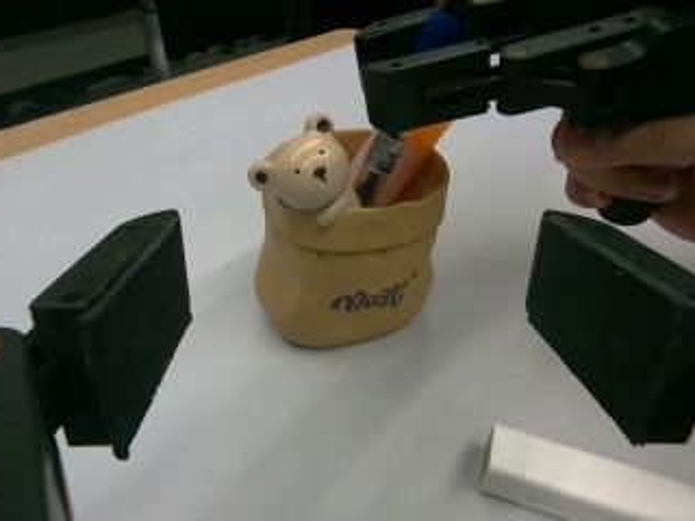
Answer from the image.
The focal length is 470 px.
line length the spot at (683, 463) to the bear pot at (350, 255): 0.15 m.
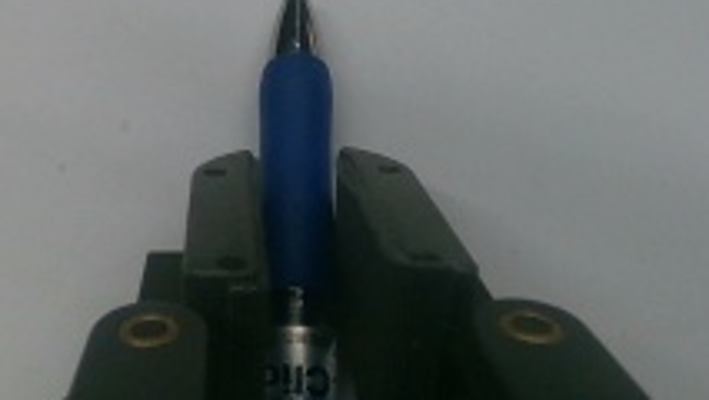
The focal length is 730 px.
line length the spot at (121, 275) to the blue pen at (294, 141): 0.04 m.
